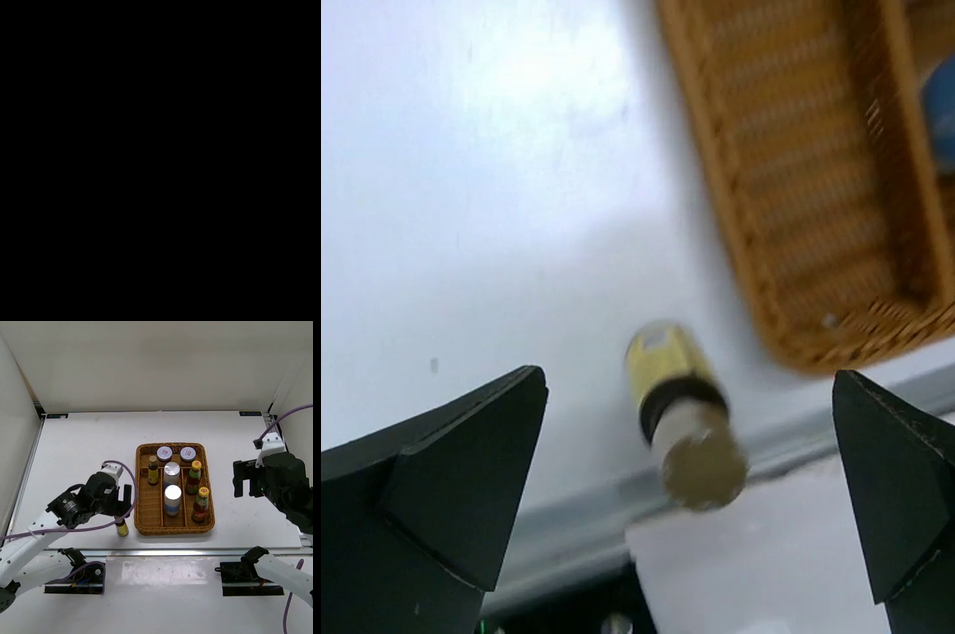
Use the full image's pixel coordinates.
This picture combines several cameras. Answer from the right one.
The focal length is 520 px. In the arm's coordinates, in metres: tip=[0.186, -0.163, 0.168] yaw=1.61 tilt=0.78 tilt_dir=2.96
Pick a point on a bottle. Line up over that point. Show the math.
Bottle: pixel (678, 420)
Spot straight below the gripper: (642, 317)
Gap right in the image ≈ 0.000 m
Gap up in the image ≈ -0.018 m
Image right, in the arm's axes = (cos(yaw), sin(yaw)) = (cos(1.61), sin(1.61)) = (-0.039, 0.999)
Image up, in the arm's axes = (-sin(yaw), cos(yaw)) = (-0.999, -0.039)
Move = gap right × image right + gap up × image up = 0.000 × (-0.039, 0.999) + (-0.018) × (-0.999, -0.039) = (0.018, 0.001) m
Target = tip + move = (0.186, -0.163) + (0.018, 0.001) = (0.204, -0.162) m
Distance to move = √(0.018² + 0.001²) = 0.018 m
Already lined up (within 0.02 m)? 0.018 < 0.02, so yes
